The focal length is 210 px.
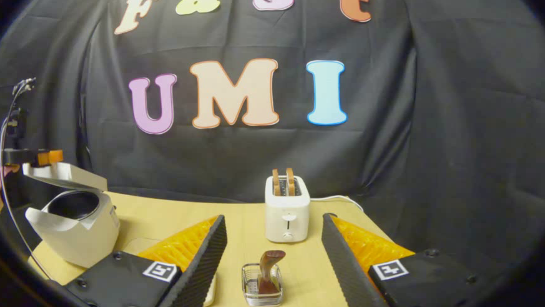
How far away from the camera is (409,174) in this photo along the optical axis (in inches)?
33.25

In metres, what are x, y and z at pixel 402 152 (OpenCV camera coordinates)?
(0.646, 0.006, 0.849)

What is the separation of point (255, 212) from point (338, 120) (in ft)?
1.80

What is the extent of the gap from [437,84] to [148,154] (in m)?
1.43

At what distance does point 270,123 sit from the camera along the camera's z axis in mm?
813

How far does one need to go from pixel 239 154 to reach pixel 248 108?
22.3cm

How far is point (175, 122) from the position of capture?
79.7 cm

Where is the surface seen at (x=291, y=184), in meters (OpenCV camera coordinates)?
(0.056, 0.104, 0.590)

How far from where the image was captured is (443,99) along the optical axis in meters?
0.63

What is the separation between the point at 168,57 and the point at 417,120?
123.9cm

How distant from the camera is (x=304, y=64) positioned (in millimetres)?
760

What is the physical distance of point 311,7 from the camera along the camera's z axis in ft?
2.25

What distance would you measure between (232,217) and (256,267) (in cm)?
34.6

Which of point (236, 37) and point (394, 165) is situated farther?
point (394, 165)

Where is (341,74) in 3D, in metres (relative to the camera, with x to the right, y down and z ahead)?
(0.302, -0.382, 0.767)

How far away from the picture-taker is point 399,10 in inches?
26.18

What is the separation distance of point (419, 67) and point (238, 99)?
3.018ft

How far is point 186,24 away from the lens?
0.68m

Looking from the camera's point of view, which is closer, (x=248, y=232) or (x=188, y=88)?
(x=248, y=232)

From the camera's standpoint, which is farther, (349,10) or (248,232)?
(349,10)

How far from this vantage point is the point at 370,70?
2.503 feet
